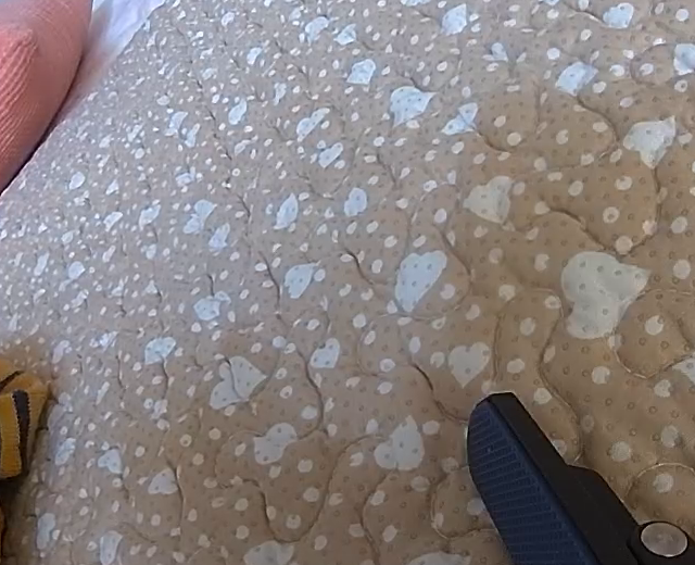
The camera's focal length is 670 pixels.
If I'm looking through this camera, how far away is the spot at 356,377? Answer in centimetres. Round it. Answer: 19 cm
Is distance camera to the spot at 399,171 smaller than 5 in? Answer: Nope
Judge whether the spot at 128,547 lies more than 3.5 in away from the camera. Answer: Yep
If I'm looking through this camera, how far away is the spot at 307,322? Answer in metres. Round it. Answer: 0.22 m
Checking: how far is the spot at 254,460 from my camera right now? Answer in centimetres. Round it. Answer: 20 cm
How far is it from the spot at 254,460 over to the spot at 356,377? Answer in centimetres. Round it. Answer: 4 cm
